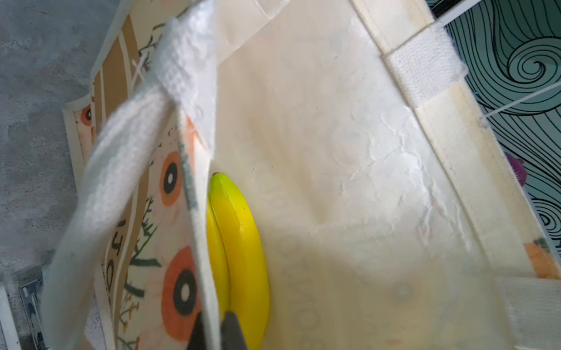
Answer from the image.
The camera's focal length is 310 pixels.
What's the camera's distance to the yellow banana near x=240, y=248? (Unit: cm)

Maybe 29.9 cm.

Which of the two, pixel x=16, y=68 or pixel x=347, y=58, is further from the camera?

The more distant is pixel x=16, y=68.

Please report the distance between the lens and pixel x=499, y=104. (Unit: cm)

It's roughly 80.1 cm from the lens.

